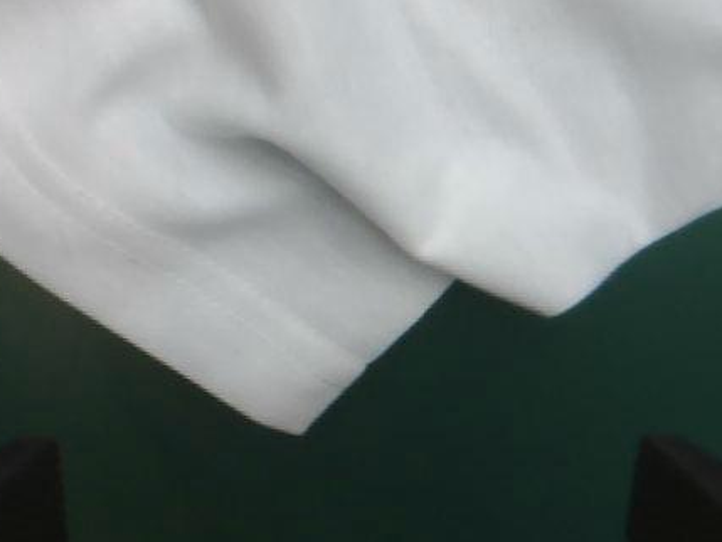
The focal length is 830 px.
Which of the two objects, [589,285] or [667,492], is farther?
[589,285]

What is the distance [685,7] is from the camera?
138mm

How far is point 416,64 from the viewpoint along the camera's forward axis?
0.472 feet

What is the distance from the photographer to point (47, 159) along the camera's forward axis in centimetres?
14.7

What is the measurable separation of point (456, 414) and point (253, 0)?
0.281 ft

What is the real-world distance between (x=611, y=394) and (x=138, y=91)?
0.341ft

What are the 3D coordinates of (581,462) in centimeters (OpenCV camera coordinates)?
(4.4, 3.8, 16.6)

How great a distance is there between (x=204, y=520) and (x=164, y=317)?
0.048m

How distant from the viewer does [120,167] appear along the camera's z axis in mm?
149

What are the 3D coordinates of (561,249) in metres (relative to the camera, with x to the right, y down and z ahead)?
(0.036, -0.004, 0.149)

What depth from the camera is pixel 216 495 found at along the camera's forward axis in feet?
0.561

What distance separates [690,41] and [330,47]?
6.0cm

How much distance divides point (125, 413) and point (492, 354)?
73 millimetres

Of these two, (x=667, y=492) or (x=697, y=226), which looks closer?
(x=667, y=492)

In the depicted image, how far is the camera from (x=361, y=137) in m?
0.146

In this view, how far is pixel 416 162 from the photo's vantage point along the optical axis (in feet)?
0.478

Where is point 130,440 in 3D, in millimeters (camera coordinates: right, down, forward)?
(-46, 34, 166)

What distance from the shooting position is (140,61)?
0.146 meters

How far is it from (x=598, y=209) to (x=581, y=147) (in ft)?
0.037

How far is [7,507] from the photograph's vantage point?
3.95 inches
